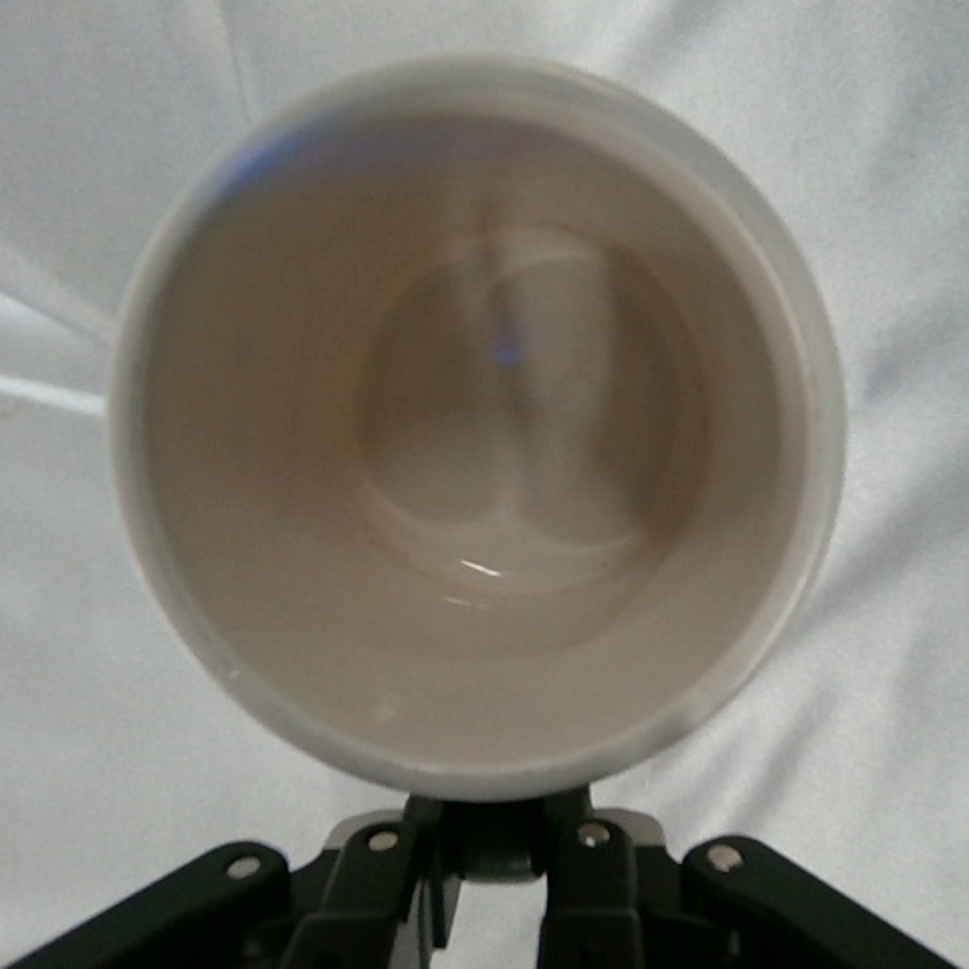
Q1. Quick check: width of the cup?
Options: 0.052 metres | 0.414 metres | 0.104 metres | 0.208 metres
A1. 0.104 metres

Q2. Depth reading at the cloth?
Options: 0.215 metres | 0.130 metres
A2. 0.215 metres

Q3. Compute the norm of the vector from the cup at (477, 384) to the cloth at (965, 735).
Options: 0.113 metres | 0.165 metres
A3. 0.165 metres

